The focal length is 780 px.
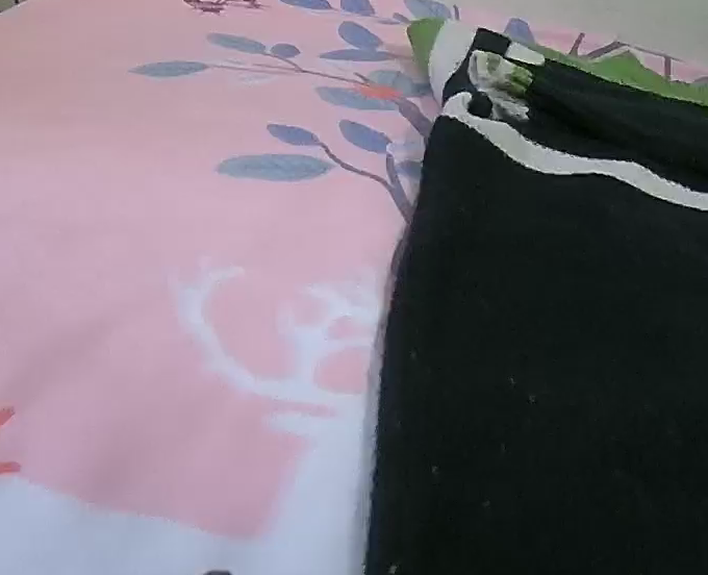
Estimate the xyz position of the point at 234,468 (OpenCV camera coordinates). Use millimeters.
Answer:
(-29, 41, 177)

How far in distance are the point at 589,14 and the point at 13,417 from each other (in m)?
0.506

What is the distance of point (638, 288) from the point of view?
24.6 cm

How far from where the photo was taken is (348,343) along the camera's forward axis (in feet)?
0.716

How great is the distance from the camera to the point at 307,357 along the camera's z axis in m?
0.211

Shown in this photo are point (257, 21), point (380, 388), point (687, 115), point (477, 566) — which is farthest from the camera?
point (257, 21)

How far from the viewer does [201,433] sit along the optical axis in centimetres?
18.4

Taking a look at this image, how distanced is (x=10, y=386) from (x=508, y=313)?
14.4 cm

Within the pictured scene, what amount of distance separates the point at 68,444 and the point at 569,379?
0.434ft

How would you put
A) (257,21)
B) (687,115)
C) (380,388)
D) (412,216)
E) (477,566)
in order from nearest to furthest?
(477,566), (380,388), (412,216), (687,115), (257,21)

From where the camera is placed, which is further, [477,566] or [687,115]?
[687,115]

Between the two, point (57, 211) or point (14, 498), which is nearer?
point (14, 498)

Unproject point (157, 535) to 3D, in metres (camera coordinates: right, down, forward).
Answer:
(-0.044, 0.052, 0.158)

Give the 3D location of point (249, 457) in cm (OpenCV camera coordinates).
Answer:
(-2.5, 3.9, 17.9)

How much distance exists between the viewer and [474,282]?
23.8 cm

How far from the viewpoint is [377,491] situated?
17.2 centimetres

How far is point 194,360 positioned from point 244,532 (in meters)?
0.058

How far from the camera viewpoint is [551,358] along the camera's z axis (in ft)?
0.696

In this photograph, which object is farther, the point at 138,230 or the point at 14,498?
the point at 138,230

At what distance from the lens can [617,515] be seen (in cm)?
16.9

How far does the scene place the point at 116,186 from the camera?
0.915 feet

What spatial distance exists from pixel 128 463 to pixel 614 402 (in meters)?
0.126

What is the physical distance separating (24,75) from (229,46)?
0.120 meters
